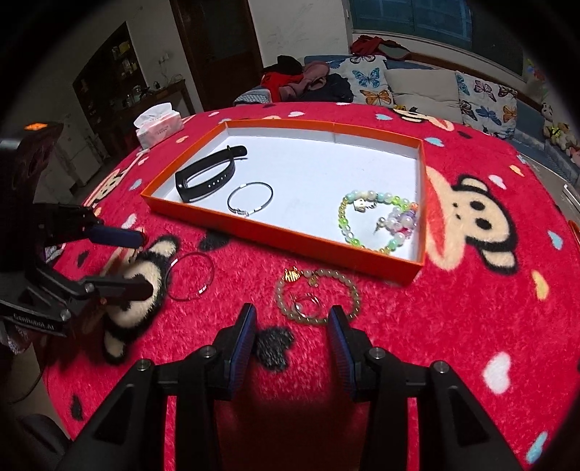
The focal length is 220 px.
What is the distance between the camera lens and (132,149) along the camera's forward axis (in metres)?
2.122

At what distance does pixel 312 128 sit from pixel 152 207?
0.776 feet

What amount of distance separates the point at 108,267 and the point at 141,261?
63 mm

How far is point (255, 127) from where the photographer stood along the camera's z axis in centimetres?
30.9

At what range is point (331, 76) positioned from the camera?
1.196 metres

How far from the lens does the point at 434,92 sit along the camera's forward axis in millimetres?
1068

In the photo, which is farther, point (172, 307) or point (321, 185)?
point (321, 185)

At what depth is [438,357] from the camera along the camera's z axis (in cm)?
11.0

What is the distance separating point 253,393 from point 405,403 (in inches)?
3.87

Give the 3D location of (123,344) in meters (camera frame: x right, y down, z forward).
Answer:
(-0.148, 0.084, 0.143)

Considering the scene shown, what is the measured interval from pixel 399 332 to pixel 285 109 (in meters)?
0.453

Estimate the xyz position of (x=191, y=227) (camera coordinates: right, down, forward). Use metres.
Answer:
(-0.104, -0.024, 0.218)

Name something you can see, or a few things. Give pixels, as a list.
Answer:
- pale bead bracelet [317,296]

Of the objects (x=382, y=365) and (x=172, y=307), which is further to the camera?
(x=172, y=307)

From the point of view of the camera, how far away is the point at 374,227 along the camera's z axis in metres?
0.183

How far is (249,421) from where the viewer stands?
10.5 cm

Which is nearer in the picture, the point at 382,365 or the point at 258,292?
the point at 382,365

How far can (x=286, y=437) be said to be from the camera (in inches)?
3.78
